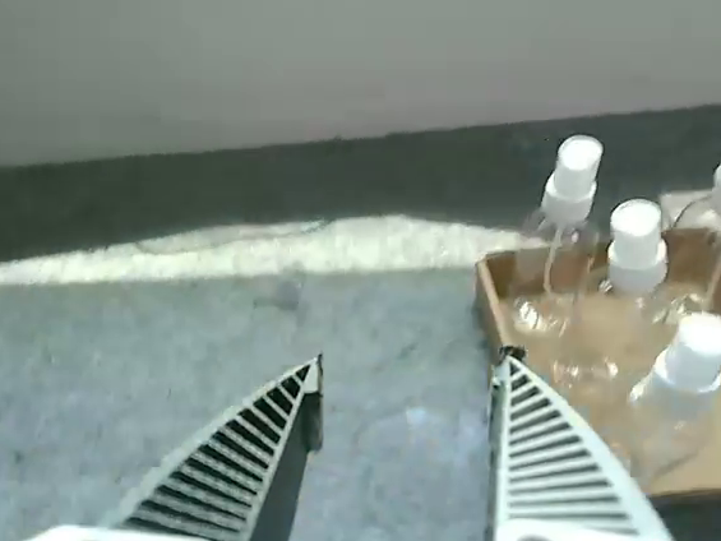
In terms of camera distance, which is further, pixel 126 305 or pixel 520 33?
pixel 520 33

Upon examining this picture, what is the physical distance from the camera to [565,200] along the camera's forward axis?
27.6cm

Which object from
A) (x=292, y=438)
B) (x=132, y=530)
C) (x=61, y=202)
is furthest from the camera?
(x=61, y=202)

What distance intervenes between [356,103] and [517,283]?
213 millimetres

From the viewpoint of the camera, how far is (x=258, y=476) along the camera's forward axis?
96 mm

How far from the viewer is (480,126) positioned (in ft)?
1.620

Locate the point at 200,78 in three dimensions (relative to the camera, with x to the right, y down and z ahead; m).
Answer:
(-0.125, -0.151, 0.454)

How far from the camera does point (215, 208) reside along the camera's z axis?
0.465 metres

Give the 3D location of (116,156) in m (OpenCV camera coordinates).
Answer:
(-0.218, -0.102, 0.513)

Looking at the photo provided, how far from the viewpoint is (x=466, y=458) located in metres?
0.322

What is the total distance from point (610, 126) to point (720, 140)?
0.080m

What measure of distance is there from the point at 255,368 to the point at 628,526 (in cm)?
31.0

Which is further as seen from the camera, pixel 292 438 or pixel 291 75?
pixel 291 75

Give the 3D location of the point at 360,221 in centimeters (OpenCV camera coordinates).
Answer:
(0.0, -3.8, 44.1)

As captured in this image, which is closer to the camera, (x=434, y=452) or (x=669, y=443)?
(x=669, y=443)

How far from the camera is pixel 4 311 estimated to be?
1.378 ft

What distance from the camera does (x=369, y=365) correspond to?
0.363 m

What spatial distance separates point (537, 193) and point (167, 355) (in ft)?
0.961

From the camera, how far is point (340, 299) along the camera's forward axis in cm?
39.7

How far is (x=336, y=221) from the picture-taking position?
443 millimetres

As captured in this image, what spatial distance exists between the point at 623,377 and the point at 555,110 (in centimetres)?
25.1

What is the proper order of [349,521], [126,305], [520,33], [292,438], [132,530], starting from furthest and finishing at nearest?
[520,33], [126,305], [349,521], [292,438], [132,530]

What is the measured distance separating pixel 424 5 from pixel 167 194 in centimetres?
24.9
